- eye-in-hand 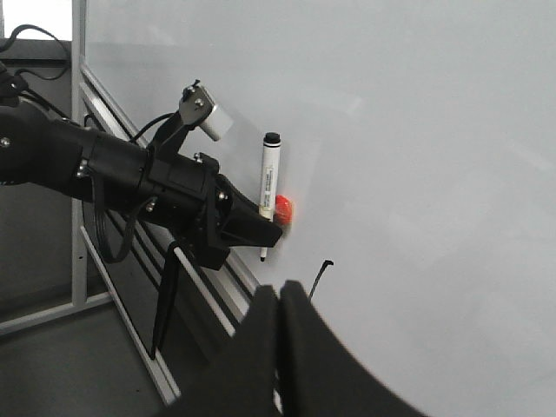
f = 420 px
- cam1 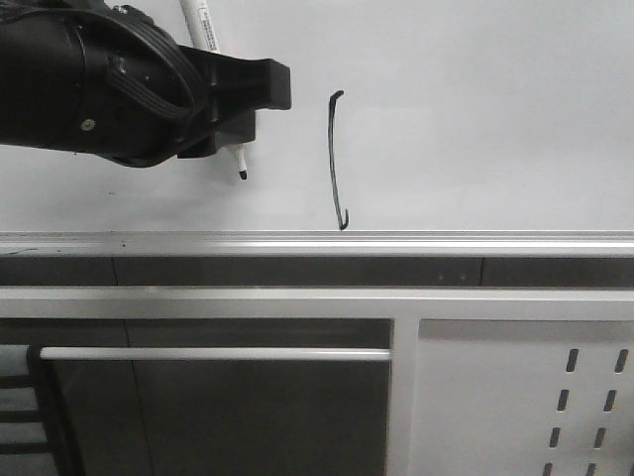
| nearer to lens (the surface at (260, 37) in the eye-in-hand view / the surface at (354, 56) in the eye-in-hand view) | the surface at (354, 56) in the eye-in-hand view |
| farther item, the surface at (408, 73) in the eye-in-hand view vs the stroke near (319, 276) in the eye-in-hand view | the stroke near (319, 276) in the eye-in-hand view |
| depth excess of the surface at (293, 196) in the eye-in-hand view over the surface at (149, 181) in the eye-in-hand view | 2.7 inches |
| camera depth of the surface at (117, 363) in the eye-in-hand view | 46.8 inches |
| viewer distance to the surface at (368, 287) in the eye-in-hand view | 13.7 inches |
